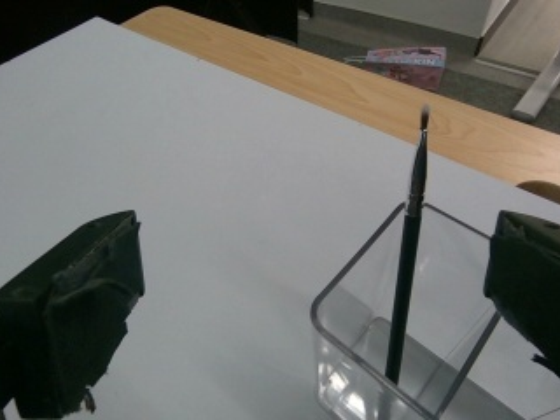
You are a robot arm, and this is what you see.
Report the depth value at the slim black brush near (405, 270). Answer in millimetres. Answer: Approx. 134 millimetres.
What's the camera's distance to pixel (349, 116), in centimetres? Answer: Approx. 35.6 centimetres.
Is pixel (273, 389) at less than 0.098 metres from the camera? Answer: No.
